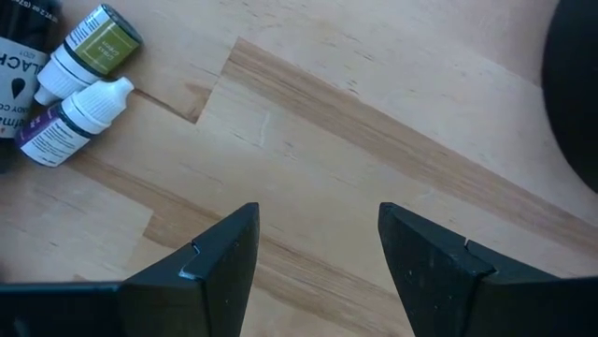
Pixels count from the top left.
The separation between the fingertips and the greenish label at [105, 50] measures 11cm.
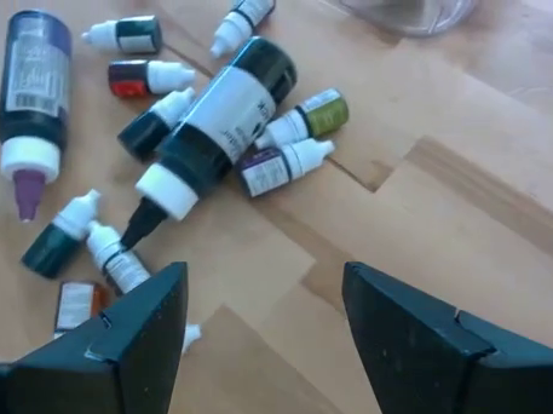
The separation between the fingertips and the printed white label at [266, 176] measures 9cm.
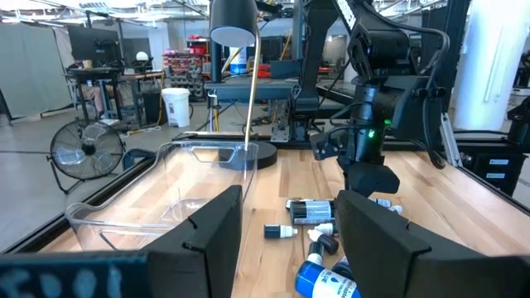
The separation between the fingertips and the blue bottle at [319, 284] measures 19cm.
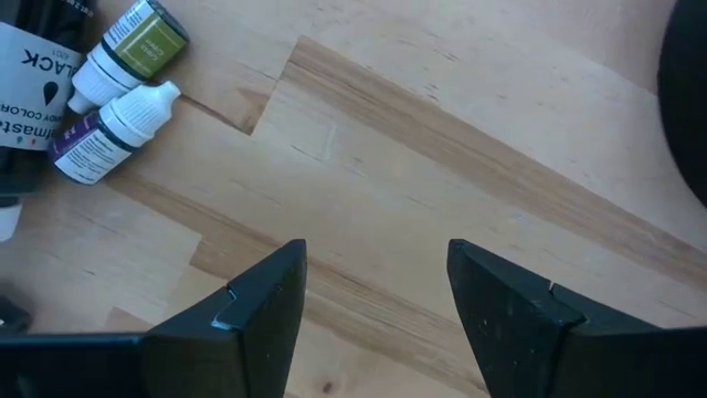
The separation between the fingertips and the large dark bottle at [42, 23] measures 13cm.
